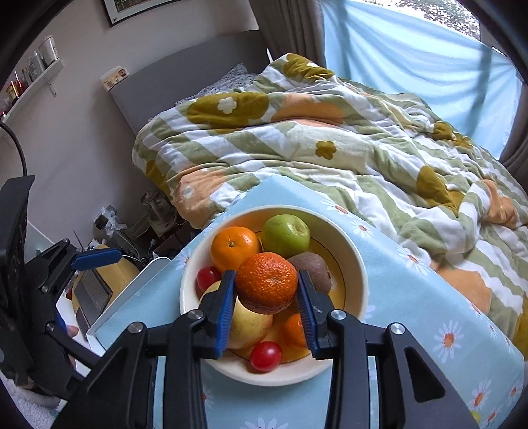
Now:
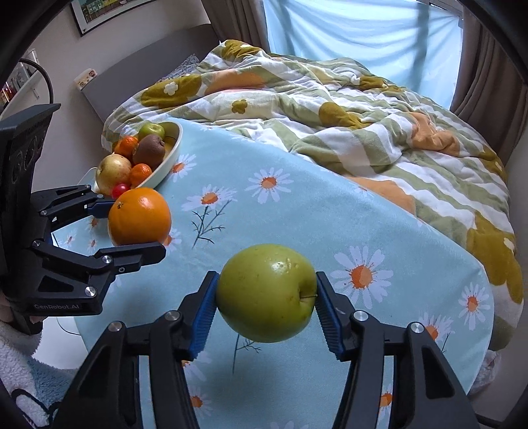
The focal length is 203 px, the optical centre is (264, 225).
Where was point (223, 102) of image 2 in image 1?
[304, 139]
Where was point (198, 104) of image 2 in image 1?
[269, 134]
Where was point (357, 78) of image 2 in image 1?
[431, 124]
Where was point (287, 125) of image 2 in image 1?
[384, 187]
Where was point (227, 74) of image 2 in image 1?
[302, 100]
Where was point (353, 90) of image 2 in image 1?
[428, 139]
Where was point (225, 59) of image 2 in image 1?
[289, 78]
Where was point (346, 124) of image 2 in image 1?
[443, 199]
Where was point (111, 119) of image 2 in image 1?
[147, 132]
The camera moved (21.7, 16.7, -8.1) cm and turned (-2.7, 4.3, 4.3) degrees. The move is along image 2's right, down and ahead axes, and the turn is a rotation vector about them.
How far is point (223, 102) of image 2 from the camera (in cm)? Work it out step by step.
Same point in image 1: (304, 139)
Lens distortion: too large to triangulate
Depth ≈ 67.0 cm
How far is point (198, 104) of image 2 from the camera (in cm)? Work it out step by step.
Same point in image 1: (269, 134)
Lens distortion: too large to triangulate
Depth ≈ 70.0 cm
